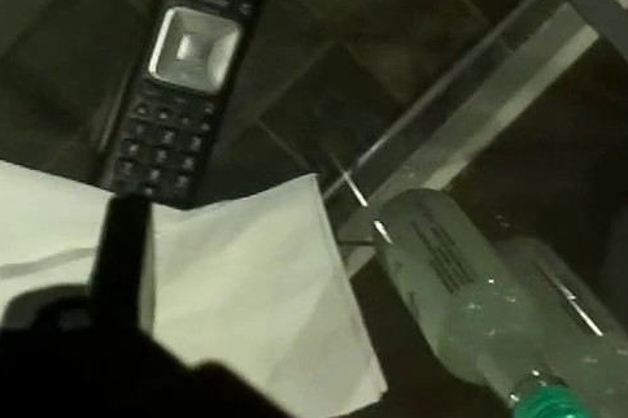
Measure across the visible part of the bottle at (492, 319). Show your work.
True size ≈ 4.5 cm
Opposite edges: (437, 357), (527, 297)
Apparent size = sqrt((527 - 437)^2 + (357 - 297)^2) = 108 px
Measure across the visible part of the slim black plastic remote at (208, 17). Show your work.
True size ≈ 4.3 cm
Opposite edges: (157, 1), (252, 31)
Apparent size = sqrt((252 - 157)^2 + (31 - 1)^2) = 100 px
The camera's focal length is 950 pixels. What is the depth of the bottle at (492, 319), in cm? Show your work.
Distance from the camera = focal length * true size / apparent size = 950 * 4.5 / 108 = 39.6 cm
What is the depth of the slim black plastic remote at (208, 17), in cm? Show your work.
Distance from the camera = focal length * true size / apparent size = 950 * 4.3 / 100 = 40.9 cm
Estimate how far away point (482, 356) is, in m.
0.38
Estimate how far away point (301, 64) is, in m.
0.46
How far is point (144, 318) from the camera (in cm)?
12.9
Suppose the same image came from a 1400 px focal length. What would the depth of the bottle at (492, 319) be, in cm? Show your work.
Distance from the camera = focal length * true size / apparent size = 1400 * 4.5 / 108 = 58.3 cm
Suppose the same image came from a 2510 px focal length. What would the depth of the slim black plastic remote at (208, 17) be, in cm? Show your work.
Distance from the camera = focal length * true size / apparent size = 2510 * 4.3 / 100 = 107.9 cm
